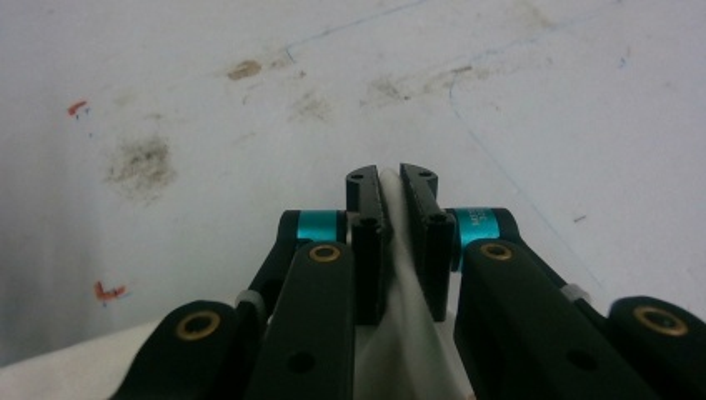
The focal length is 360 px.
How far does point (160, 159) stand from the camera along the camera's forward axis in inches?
6.06

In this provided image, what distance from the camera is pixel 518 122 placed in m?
0.159

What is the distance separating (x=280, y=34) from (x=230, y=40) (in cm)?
2.7

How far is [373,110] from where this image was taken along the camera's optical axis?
164 mm

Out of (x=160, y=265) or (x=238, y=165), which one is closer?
(x=160, y=265)

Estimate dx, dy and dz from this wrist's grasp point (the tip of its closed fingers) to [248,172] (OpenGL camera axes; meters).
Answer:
(-0.052, 0.018, -0.037)

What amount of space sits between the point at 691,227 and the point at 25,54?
0.316 meters

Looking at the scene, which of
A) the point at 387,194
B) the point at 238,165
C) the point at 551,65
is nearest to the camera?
the point at 387,194

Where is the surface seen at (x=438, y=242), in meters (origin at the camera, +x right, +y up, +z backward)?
(0.020, -0.010, -0.083)

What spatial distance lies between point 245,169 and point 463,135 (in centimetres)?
9.4

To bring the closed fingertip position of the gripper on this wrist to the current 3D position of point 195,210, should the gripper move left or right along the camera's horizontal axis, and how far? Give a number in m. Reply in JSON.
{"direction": "left", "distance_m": 0.070}

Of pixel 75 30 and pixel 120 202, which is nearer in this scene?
pixel 120 202

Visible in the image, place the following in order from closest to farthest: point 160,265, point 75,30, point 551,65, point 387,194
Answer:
1. point 387,194
2. point 160,265
3. point 551,65
4. point 75,30

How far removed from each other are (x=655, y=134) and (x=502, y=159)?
69mm

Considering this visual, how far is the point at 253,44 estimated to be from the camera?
190 millimetres

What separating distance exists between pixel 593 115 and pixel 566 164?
32 mm

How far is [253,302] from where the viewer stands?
68 mm

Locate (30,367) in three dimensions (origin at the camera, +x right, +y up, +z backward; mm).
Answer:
(-86, -45, -97)

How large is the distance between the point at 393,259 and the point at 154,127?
0.431 feet

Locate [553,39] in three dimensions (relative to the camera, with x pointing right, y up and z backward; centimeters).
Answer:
(10.4, 8.3, -18.6)

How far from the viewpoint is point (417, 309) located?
0.286ft

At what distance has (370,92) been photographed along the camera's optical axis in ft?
0.559

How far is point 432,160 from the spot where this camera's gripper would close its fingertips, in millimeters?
50

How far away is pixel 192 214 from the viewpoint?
0.141m

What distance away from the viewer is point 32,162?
155mm

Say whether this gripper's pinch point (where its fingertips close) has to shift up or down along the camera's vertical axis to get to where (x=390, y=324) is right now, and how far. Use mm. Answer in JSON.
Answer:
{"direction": "down", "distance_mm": 24}
